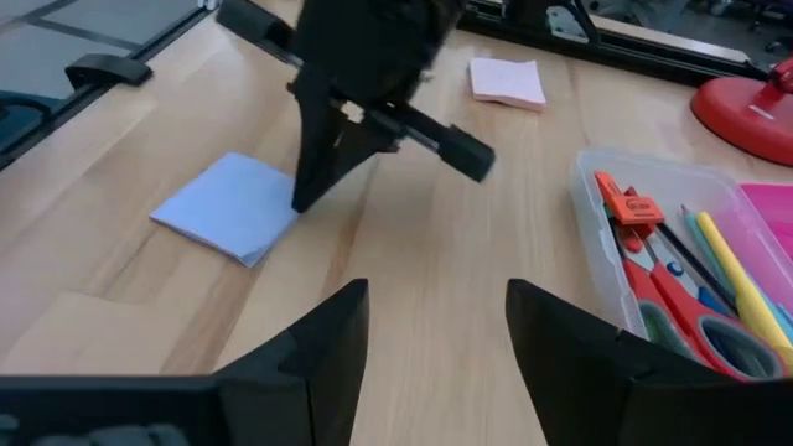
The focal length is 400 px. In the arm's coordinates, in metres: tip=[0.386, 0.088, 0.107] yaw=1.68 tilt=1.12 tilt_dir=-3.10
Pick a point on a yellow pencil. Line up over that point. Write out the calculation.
Yellow pencil: pixel (756, 315)
Going straight down, the gripper lands at: (386, 425)
Error right in the image ≈ 0.229 m
Error up in the image ≈ 0.068 m
Image right, in the arm's axes = (cos(yaw), sin(yaw)) = (cos(1.68), sin(1.68)) = (-0.109, 0.994)
Image up, in the arm's axes = (-sin(yaw), cos(yaw)) = (-0.994, -0.109)
Move = error right · image right + error up · image up = 0.229 · (-0.109, 0.994) + 0.068 · (-0.994, -0.109) = (-0.093, 0.220) m
New position = tip + move = (0.386, 0.088) + (-0.093, 0.220) = (0.293, 0.308) m
Length of the move = √((-0.093)² + 0.220²) = 0.239 m
Lined up before the move (within 0.02 m)? 0.239 ≥ 0.02, so no
